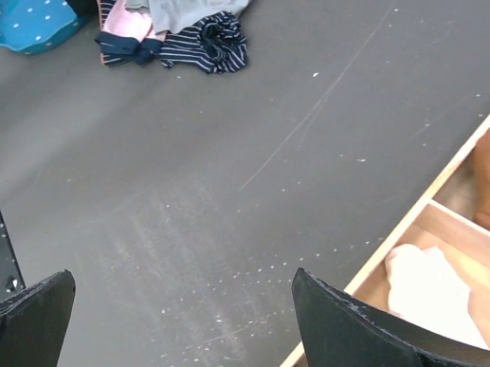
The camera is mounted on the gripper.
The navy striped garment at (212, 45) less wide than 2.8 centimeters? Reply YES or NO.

NO

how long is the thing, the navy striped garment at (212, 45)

It's 10.2 centimeters long.

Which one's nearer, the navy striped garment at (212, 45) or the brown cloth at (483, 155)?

Going with the brown cloth.

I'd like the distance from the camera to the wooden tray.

Around 28.5 centimeters.

